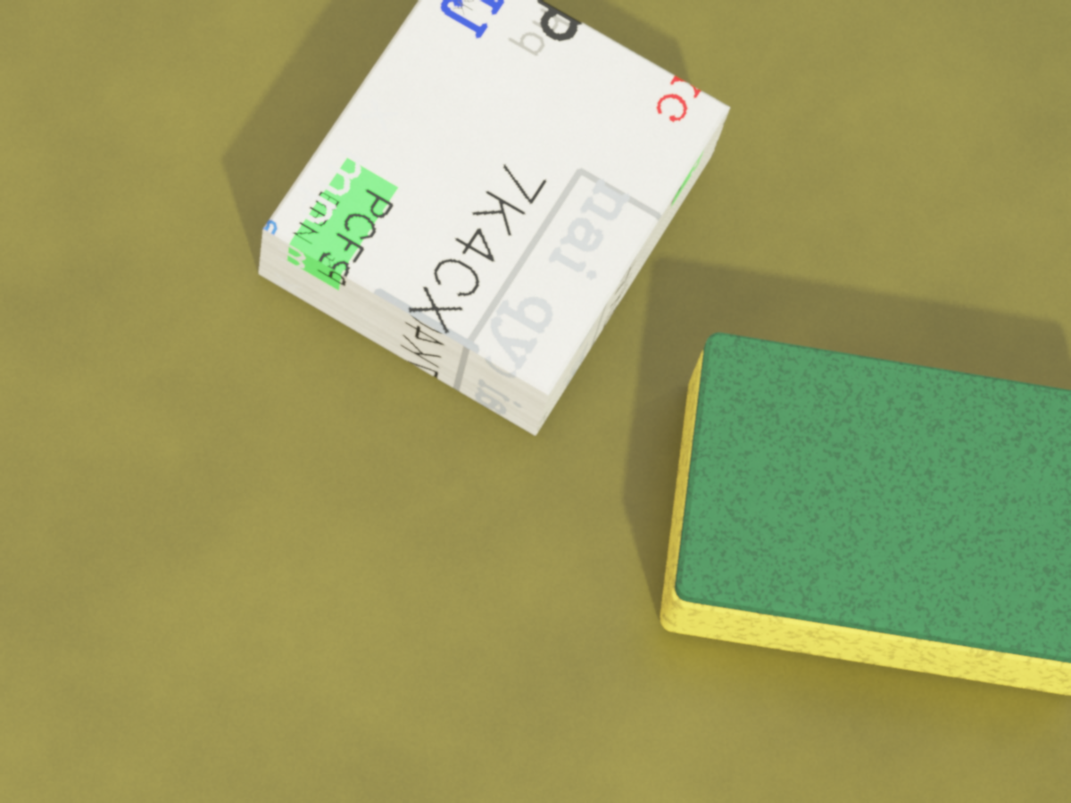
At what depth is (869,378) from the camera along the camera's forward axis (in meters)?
0.796

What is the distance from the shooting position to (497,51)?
2.676 ft

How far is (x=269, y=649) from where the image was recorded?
78.8 centimetres

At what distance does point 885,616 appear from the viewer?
30.54 inches

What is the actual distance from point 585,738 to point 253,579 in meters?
0.082

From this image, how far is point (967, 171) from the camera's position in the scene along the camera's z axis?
84.9 centimetres

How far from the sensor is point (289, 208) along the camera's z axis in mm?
796

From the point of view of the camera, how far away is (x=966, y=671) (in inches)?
31.35

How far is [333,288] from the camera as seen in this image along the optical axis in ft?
2.631

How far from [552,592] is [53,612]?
111 mm

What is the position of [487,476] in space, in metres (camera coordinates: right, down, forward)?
(-0.011, 0.017, 0.808)

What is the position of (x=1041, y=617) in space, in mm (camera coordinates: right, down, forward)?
(111, 47, 780)

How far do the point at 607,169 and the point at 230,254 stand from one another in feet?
0.292

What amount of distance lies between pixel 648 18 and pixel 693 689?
16.7 cm

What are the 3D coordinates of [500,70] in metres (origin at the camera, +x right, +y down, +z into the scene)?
(-0.008, -0.076, 0.814)

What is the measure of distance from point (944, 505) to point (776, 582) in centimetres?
4.3

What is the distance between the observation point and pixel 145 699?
0.780 meters

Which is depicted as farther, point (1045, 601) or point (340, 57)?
point (340, 57)
